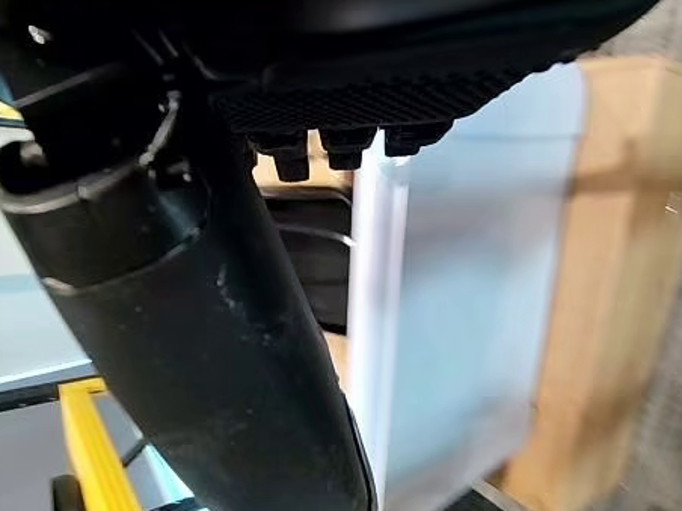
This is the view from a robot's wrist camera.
(1) How far away from the viewer does the surface at (545, 376) sit, in metres? Reply in plain English.
Solution: Close to 0.570 m.
(2) is the surface at (590, 290) behind the surface at (12, 214) depth-wise
Answer yes or no.
Solution: yes
(3) Out of the surface at (670, 386) and the surface at (299, 510), which is closer in? Reply in plain English.
Solution: Looks like the surface at (299, 510).
(4) Give me the depth of the surface at (592, 353). (in metres) Reply in plain English.
Solution: About 0.539 m from the camera.
